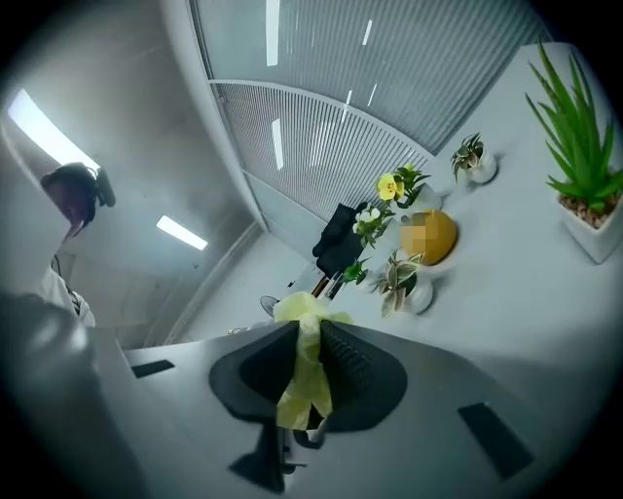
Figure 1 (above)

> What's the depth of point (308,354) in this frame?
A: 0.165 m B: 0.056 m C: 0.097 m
C
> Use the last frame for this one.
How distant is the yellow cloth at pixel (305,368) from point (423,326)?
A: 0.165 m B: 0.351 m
A
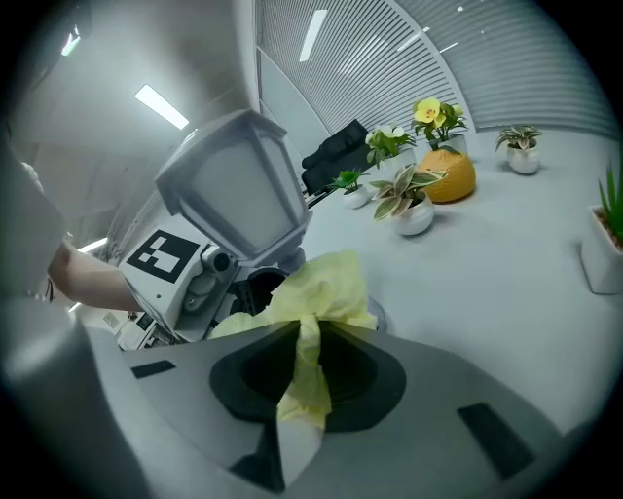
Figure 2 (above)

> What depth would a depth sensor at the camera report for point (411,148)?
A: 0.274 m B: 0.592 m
A
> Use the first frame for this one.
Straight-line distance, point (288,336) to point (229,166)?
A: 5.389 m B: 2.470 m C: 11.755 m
B
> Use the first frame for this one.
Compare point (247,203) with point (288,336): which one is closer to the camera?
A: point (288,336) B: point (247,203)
A
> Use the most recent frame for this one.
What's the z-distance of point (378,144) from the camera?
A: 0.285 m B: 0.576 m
A
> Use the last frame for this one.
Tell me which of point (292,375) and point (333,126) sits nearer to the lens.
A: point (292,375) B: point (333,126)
A
